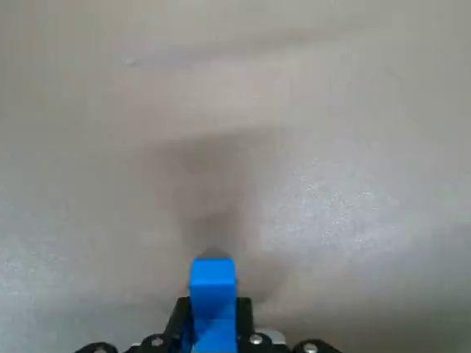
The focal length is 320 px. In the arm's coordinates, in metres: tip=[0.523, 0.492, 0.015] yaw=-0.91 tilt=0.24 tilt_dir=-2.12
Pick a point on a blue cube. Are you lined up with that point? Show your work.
Blue cube: pixel (214, 301)
Where the gripper would land: (217, 311)
Offset right in the picture ≈ 0.000 m
Offset up in the picture ≈ 0.014 m
Picture right, in the arm's axes = (cos(yaw), sin(yaw)) = (cos(-0.91), sin(-0.91)) = (0.614, -0.790)
Picture up, in the arm's axes = (-sin(yaw), cos(yaw)) = (0.790, 0.614)
Move = offset right * picture right + offset up * picture up = 0.000 * (0.614, -0.790) + 0.014 * (0.790, 0.614) = (0.011, 0.009) m
Target = tip + move = (0.523, 0.492) + (0.011, 0.009) = (0.534, 0.501) m
Length of the move = sqrt(0.011^2 + 0.009^2) = 0.014 m
Lined up (within 0.02 m)? 0.014 < 0.02, so yes
